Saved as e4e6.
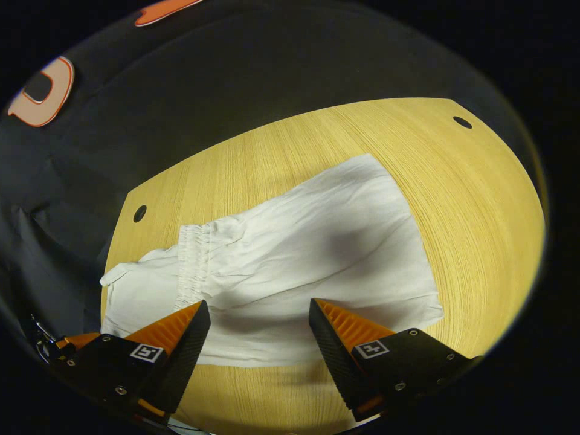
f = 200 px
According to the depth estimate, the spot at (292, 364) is fourteen centimetres from the camera.
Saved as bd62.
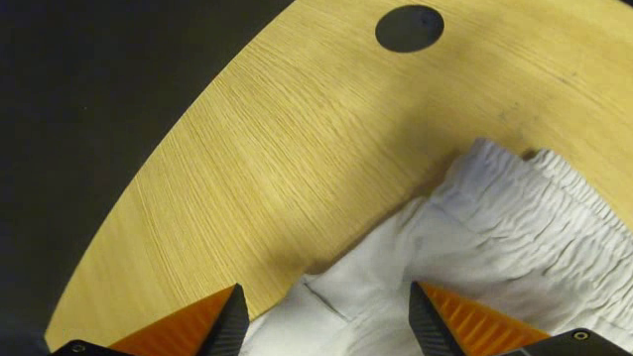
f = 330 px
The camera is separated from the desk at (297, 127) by twenty-six centimetres.
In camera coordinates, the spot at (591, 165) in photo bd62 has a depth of fourteen centimetres.
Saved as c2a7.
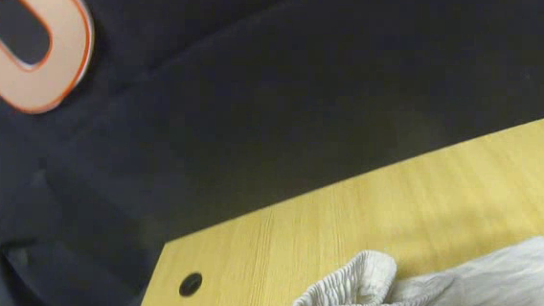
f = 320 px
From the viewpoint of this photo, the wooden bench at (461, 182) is twenty-six centimetres away.
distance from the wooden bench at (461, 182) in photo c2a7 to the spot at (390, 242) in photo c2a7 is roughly ten centimetres
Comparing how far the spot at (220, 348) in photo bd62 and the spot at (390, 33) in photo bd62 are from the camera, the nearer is the spot at (220, 348) in photo bd62.
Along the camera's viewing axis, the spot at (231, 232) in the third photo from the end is twenty-four centimetres out.
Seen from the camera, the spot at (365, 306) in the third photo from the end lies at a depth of fourteen centimetres.
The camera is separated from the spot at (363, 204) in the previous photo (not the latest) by twenty-one centimetres.
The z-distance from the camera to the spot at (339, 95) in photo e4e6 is thirty-five centimetres.
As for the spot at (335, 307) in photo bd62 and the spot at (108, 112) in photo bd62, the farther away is the spot at (108, 112) in photo bd62.
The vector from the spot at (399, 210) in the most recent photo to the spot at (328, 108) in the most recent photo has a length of fourteen centimetres.
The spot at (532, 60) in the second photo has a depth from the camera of seventeen centimetres.
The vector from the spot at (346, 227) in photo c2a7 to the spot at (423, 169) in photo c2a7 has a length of eleven centimetres.
